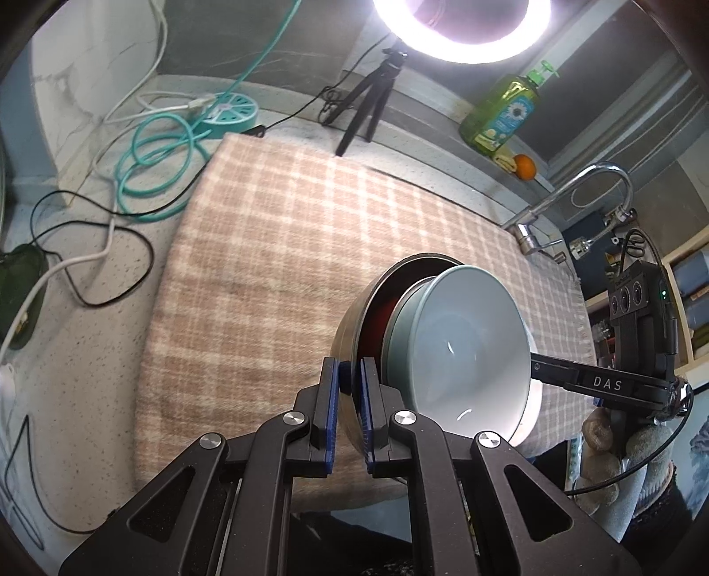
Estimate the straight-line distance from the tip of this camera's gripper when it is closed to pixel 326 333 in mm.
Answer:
134

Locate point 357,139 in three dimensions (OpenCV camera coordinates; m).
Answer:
(0.016, -0.305, 0.473)

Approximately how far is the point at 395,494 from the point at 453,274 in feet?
0.774

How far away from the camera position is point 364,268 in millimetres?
308

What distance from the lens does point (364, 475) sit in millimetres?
222

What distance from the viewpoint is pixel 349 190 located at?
0.353m

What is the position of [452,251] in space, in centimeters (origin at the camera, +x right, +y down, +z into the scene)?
(15.6, -6.5, 38.8)

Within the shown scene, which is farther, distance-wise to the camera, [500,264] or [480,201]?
[480,201]

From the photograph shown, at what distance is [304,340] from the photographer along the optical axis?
0.826ft

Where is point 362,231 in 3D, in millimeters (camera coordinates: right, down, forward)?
(16, -79, 329)

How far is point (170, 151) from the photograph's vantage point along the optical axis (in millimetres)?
292

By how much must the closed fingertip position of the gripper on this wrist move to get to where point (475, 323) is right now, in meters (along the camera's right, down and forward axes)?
(0.078, -0.017, 0.025)

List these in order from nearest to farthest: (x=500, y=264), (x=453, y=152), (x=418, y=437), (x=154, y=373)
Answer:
(x=418, y=437), (x=154, y=373), (x=500, y=264), (x=453, y=152)

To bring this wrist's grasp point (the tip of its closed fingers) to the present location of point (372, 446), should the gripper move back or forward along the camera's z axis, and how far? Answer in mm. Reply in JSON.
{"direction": "back", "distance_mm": 59}

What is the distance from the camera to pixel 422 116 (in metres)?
0.464

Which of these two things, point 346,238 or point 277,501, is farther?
point 346,238

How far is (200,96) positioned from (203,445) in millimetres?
432

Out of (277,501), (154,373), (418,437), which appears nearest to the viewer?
(277,501)

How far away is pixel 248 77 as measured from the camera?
1.154 feet

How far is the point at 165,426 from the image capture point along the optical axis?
0.560ft

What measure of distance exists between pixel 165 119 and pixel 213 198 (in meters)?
0.263

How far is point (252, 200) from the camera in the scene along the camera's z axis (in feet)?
0.932

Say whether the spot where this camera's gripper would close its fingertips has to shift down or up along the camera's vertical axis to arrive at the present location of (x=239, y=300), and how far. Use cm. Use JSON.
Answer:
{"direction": "up", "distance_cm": 3.0}

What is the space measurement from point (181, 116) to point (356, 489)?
0.522 meters

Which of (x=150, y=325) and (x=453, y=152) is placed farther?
(x=453, y=152)

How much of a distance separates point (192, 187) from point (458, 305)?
1.101ft

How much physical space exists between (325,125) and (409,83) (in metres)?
0.232
